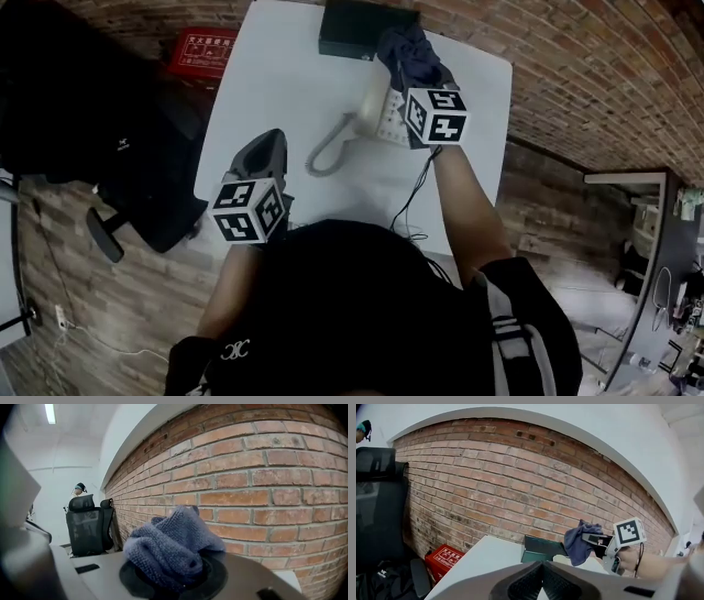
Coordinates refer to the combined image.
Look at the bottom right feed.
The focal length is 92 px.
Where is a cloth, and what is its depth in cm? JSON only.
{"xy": [581, 542], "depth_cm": 31.5}
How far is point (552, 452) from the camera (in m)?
0.46
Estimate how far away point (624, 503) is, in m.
0.57
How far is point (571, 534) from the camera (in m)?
0.34
